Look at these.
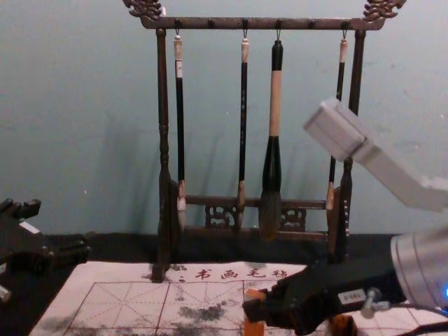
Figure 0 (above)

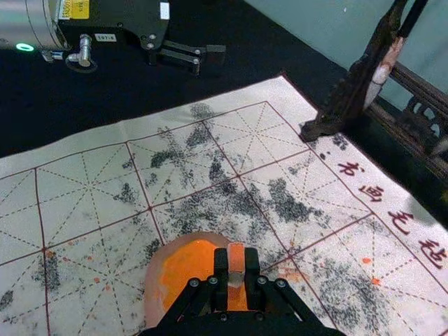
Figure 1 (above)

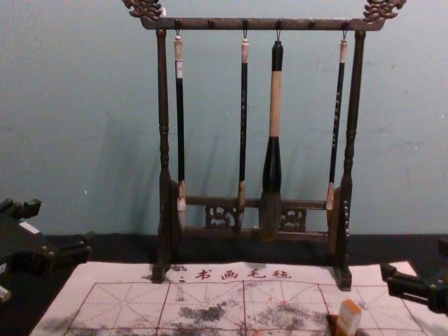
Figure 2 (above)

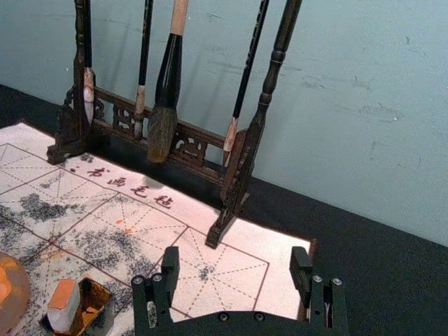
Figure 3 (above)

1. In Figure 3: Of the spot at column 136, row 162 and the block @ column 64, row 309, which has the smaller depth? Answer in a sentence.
The block @ column 64, row 309 is the nearer one.
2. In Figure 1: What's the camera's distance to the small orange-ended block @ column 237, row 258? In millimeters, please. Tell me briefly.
Maybe 149 mm.
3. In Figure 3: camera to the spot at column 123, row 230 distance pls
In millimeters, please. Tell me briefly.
298 mm, roughly.
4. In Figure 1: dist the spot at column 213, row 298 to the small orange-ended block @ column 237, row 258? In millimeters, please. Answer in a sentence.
It comes to 27 mm.
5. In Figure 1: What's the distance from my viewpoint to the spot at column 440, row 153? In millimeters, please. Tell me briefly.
Depth: 230 mm.
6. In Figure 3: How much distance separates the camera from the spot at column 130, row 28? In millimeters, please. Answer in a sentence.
Its depth is about 438 mm.
